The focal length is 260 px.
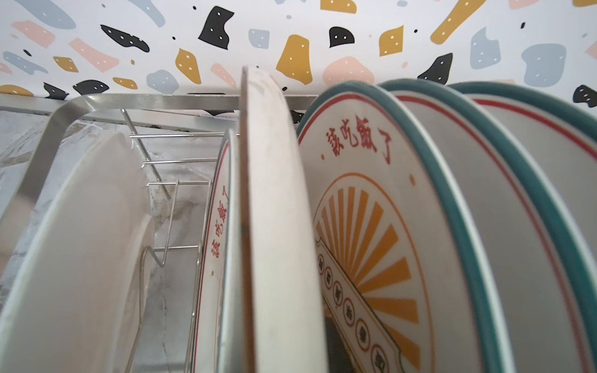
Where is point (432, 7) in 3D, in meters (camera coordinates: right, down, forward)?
(0.118, -0.147, 0.224)

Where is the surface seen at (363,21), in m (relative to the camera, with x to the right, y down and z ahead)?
(0.061, -0.144, 0.239)

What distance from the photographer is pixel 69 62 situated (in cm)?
30.3

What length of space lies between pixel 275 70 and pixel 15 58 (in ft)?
0.992

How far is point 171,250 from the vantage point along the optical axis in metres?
0.253

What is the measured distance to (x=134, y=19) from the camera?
0.255m

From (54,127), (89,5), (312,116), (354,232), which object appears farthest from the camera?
(89,5)

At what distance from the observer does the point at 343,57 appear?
27.0 centimetres

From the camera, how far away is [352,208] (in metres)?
0.107

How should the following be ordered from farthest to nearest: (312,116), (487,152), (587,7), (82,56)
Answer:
(82,56)
(587,7)
(312,116)
(487,152)

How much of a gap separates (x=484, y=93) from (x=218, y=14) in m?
0.238

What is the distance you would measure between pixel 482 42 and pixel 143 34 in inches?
13.29

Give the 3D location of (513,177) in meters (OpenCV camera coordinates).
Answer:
(0.053, -0.002, 0.063)

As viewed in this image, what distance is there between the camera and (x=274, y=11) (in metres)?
0.239

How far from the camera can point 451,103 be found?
0.081 metres

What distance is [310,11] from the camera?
23.7 centimetres

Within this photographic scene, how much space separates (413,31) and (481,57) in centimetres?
7.9

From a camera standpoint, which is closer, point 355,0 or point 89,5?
point 355,0

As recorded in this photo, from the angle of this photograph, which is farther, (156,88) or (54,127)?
(156,88)

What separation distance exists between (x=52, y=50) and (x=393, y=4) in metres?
0.364

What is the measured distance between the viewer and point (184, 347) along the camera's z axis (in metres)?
0.218

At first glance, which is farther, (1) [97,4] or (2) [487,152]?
(1) [97,4]

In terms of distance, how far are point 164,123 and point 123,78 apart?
6.7 cm
